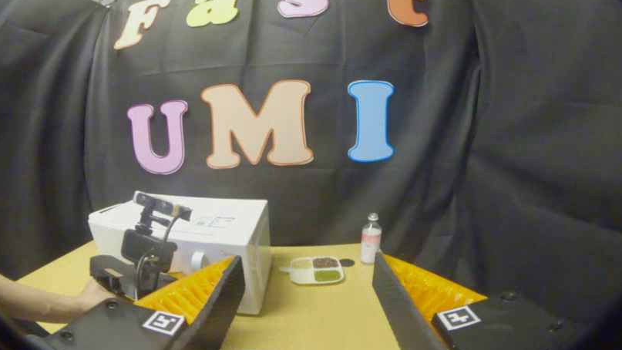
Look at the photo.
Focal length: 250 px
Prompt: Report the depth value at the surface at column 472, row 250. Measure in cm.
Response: Somewhere near 76.8 cm.

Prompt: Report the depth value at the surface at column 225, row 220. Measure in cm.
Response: Somewhere near 54.2 cm.

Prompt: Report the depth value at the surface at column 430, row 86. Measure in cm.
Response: Somewhere near 75.9 cm.

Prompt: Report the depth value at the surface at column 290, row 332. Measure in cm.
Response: Somewhere near 44.8 cm.

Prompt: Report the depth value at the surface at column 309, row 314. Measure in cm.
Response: Somewhere near 51.3 cm.

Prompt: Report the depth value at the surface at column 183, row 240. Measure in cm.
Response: Somewhere near 42.7 cm.

